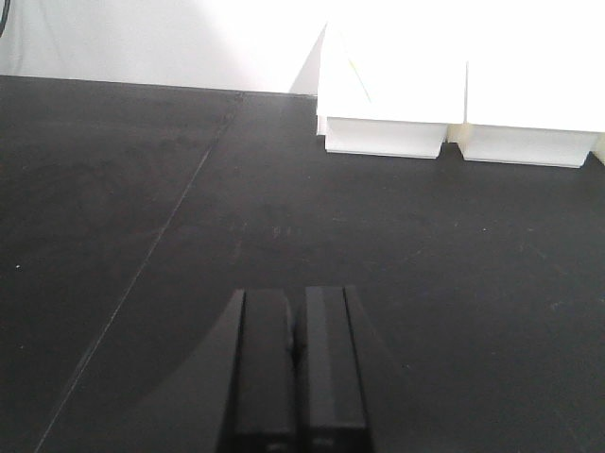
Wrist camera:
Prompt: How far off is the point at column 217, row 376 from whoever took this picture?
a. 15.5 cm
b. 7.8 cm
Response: b.

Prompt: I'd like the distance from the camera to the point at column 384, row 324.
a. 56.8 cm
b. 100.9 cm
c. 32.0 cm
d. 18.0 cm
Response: c.

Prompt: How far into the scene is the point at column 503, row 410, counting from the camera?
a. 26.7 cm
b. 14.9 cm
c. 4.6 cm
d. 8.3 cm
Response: a.

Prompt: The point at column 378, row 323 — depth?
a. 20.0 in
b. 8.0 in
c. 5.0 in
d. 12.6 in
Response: d.

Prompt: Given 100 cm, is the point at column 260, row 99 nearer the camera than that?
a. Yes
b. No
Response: a.

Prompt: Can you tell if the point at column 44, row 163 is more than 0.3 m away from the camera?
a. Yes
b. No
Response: a.

